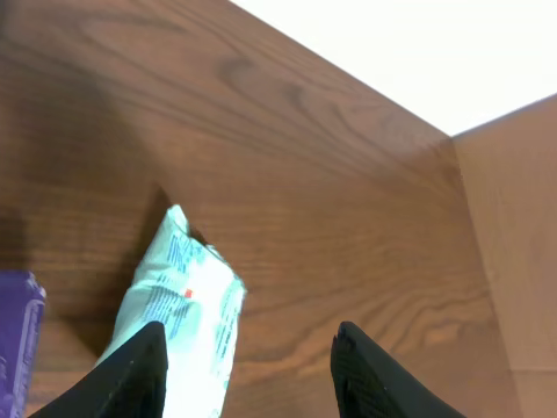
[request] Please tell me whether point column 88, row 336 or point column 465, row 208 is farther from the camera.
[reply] Point column 465, row 208 is farther.
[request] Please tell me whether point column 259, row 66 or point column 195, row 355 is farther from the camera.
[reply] Point column 259, row 66 is farther.
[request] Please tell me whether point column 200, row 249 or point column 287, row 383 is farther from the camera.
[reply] Point column 287, row 383 is farther.
